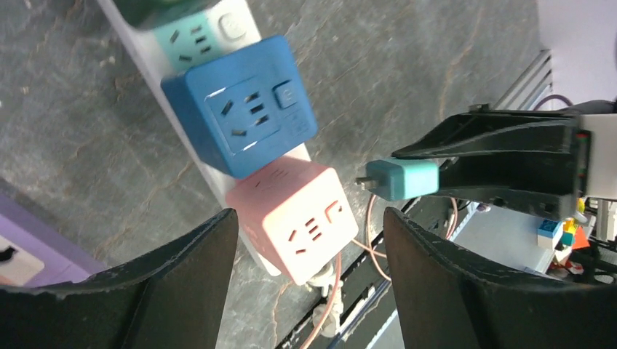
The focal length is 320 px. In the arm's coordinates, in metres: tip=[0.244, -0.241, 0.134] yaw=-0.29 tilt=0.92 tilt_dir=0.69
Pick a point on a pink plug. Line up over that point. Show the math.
Pink plug: pixel (289, 203)
Going straight down, the gripper lands at: (250, 192)
Offset right in the image ≈ 0.012 m
Offset up in the image ≈ -0.004 m
Image right, in the arm's axes = (cos(yaw), sin(yaw)) = (cos(-0.29), sin(-0.29)) = (0.958, -0.286)
Image up, in the arm's axes = (-sin(yaw), cos(yaw)) = (0.286, 0.958)
Move = offset right · image right + offset up · image up = 0.012 · (0.958, -0.286) + (-0.004) · (0.286, 0.958) = (0.010, -0.007) m
New position = tip + move = (0.244, -0.241) + (0.010, -0.007) = (0.254, -0.248) m
Distance to move = √(0.010² + (-0.007)²) = 0.012 m
Lined up already (within 0.02 m)? 0.012 < 0.02, so yes
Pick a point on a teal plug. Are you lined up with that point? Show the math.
Teal plug: pixel (399, 179)
Going straight down, the gripper lands at: (250, 192)
Offset right in the image ≈ 0.103 m
Offset up in the image ≈ 0.001 m
Image right, in the arm's axes = (cos(yaw), sin(yaw)) = (cos(-0.29), sin(-0.29)) = (0.958, -0.286)
Image up, in the arm's axes = (-sin(yaw), cos(yaw)) = (0.286, 0.958)
Move = offset right · image right + offset up · image up = 0.103 · (0.958, -0.286) + 0.001 · (0.286, 0.958) = (0.099, -0.028) m
New position = tip + move = (0.244, -0.241) + (0.099, -0.028) = (0.343, -0.269) m
Distance to move = √(0.099² + (-0.028)²) = 0.103 m
Lined up (within 0.02 m)? 0.103 ≥ 0.02, so no
